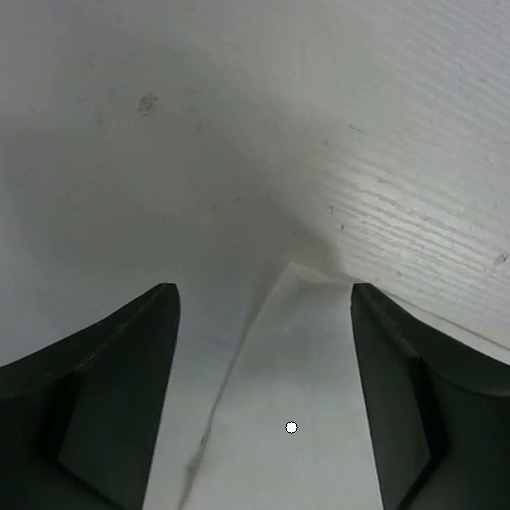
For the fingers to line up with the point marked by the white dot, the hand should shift 0.9 cm to the right.
